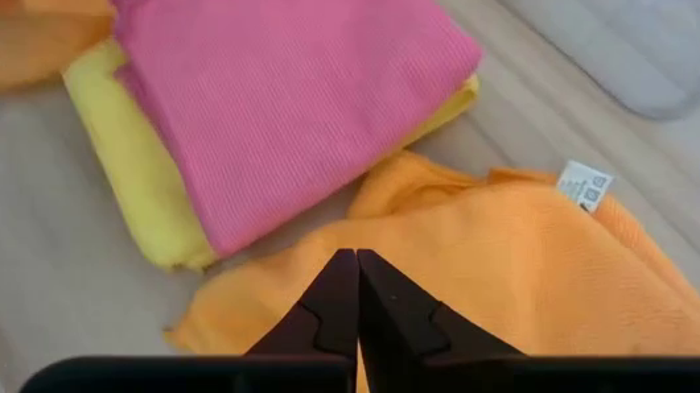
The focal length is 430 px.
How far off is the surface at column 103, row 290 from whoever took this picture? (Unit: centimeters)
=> Close to 23.7 cm.
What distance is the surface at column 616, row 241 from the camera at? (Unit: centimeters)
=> 19.5 cm.
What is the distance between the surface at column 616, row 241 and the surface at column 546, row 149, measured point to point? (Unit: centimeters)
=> About 6.4 cm apart.
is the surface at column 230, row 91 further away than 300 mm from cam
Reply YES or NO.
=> NO.
